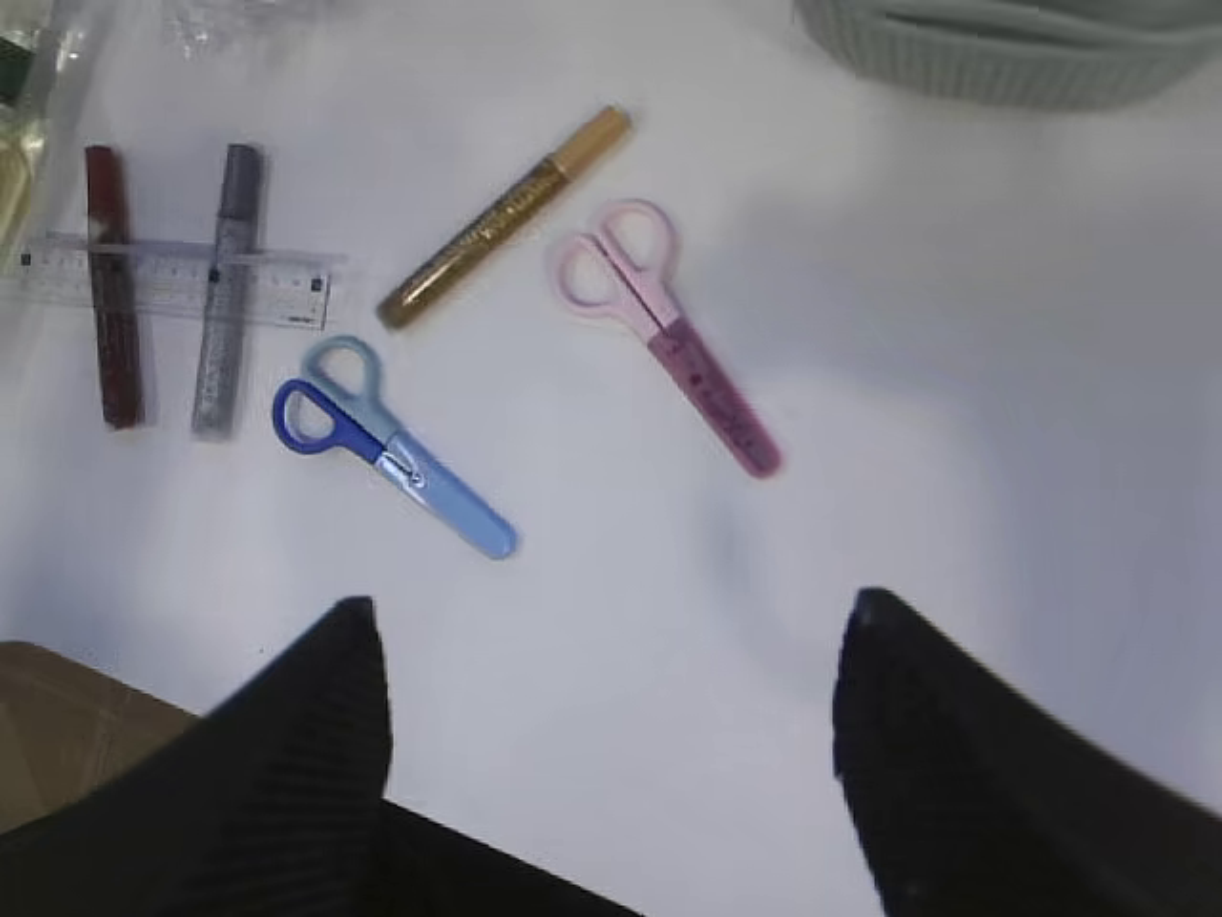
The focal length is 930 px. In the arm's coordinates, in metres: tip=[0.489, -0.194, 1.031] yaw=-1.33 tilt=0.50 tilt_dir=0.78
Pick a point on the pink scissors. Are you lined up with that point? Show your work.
Pink scissors: at (638, 300)
Spot straight below the gripper: (766, 488)
Gap right in the picture ≈ -0.050 m
Gap up in the picture ≈ 0.074 m
Picture right, in the arm's axes = (cos(yaw), sin(yaw)) = (cos(-1.33), sin(-1.33)) = (0.238, -0.971)
Picture up, in the arm's axes = (-sin(yaw), cos(yaw)) = (0.971, 0.238)
Move = gap right × picture right + gap up × picture up = -0.050 × (0.238, -0.971) + 0.074 × (0.971, 0.238) = (0.060, 0.066) m
Target = tip + move = (0.489, -0.194) + (0.060, 0.066) = (0.549, -0.128) m
Distance to move = √(0.060² + 0.066²) = 0.089 m
Lined up (within 0.02 m)? 0.089 ≥ 0.02, so no
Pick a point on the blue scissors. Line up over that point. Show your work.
Blue scissors: at (367, 428)
Spot straight below the gripper: (766, 488)
Gap right in the picture ≈ -0.166 m
Gap up in the picture ≈ 0.023 m
Picture right, in the arm's axes = (cos(yaw), sin(yaw)) = (cos(-1.33), sin(-1.33)) = (0.238, -0.971)
Picture up, in the arm's axes = (-sin(yaw), cos(yaw)) = (0.971, 0.238)
Move = gap right × picture right + gap up × picture up = -0.166 × (0.238, -0.971) + 0.023 × (0.971, 0.238) = (-0.017, 0.167) m
Target = tip + move = (0.489, -0.194) + (-0.017, 0.167) = (0.472, -0.027) m
Distance to move = √((-0.017)² + 0.167²) = 0.168 m
Already lined up (within 0.02 m)? 0.168 ≥ 0.02, so no
